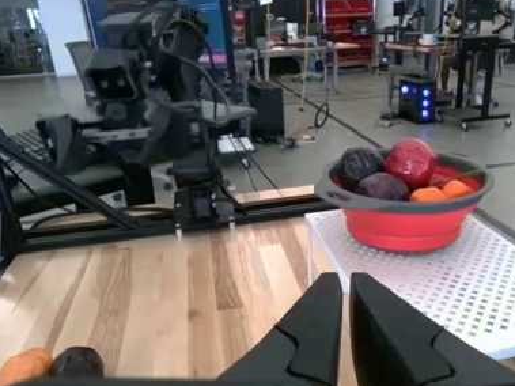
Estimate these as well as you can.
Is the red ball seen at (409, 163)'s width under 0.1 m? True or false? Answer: True.
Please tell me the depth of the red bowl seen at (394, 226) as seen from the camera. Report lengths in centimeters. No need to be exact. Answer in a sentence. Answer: From the lens, the red bowl seen at (394, 226) is about 48 cm away.
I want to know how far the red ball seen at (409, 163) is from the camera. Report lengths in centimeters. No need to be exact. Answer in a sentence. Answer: The red ball seen at (409, 163) appears at a camera distance of 51 cm.
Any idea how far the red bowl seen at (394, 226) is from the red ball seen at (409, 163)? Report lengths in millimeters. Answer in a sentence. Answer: The direct distance between the red bowl seen at (394, 226) and the red ball seen at (409, 163) works out to 83 mm.
